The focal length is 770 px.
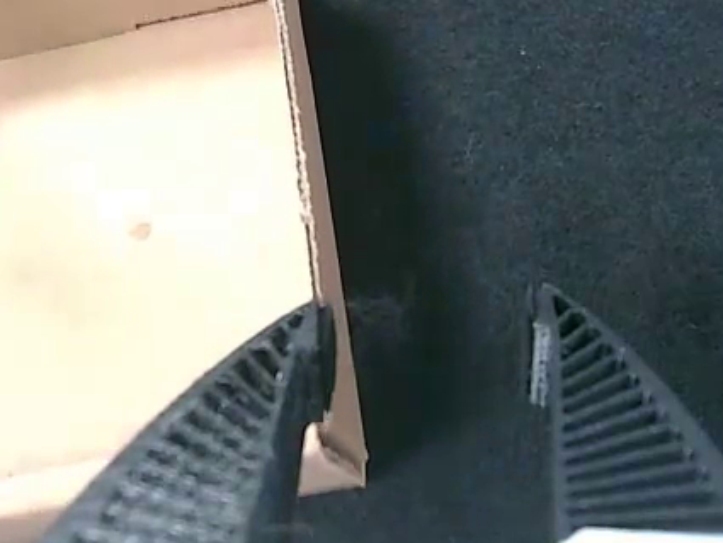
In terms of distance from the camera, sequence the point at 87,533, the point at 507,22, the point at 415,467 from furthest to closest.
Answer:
the point at 507,22 > the point at 415,467 > the point at 87,533

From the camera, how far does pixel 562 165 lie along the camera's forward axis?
0.200 meters

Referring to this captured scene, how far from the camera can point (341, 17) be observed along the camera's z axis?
0.231 metres

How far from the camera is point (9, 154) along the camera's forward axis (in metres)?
0.218

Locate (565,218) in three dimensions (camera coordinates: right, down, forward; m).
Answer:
(0.052, -0.013, 0.195)

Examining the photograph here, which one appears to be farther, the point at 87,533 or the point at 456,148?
the point at 456,148

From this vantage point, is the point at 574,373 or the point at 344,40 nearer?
the point at 574,373

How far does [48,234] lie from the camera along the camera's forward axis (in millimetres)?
207

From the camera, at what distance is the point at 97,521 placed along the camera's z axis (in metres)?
0.090

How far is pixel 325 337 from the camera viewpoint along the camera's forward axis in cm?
12.7

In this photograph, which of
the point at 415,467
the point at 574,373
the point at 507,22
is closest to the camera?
the point at 574,373

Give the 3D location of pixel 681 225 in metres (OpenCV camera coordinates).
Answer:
(0.080, -0.011, 0.189)

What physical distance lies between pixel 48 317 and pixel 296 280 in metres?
0.063

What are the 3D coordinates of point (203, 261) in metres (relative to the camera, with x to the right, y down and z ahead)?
(-0.039, -0.003, 0.197)

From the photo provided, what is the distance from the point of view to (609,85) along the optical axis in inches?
8.13

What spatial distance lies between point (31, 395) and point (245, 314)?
0.056 meters

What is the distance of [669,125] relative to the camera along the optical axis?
0.653ft

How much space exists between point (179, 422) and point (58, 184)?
13.0 cm

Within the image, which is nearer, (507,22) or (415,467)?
(415,467)

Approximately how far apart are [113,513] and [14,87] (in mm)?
170

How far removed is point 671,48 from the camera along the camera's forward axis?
0.207m

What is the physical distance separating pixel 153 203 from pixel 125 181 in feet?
0.036
